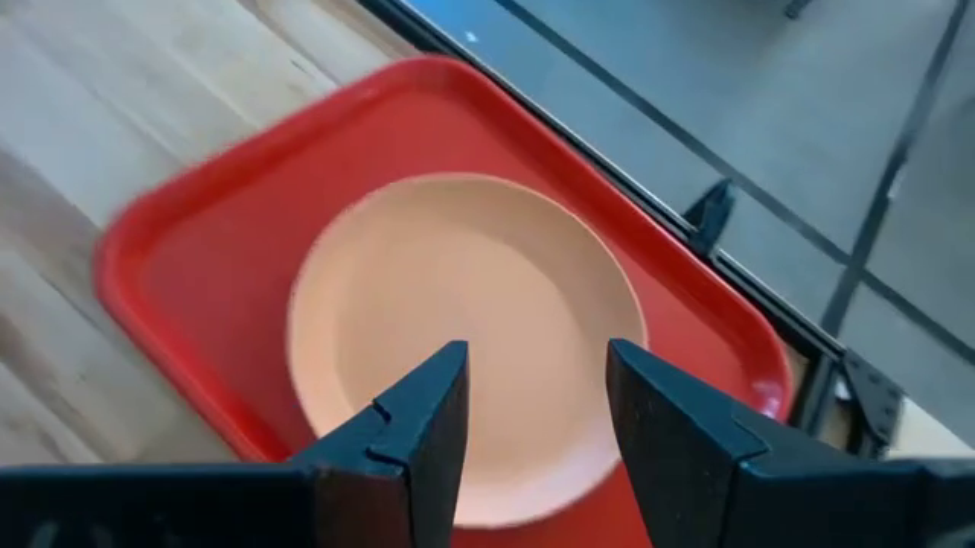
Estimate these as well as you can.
gripper advance to level with the plate at (456, 318): 9.6 inches
the plate at (456, 318) horizontal offset from tool tip: 1.6 inches left
